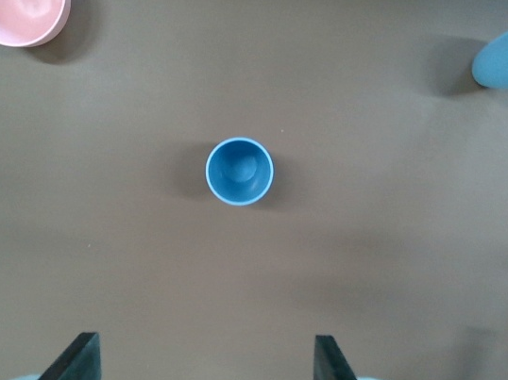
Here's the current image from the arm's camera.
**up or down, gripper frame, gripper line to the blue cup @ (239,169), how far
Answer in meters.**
Up by 0.077 meters.

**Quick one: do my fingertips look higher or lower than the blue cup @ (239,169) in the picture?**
Lower.

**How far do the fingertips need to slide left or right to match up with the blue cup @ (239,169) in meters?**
Right by 0.021 meters.

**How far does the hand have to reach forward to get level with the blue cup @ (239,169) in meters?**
0.375 meters.

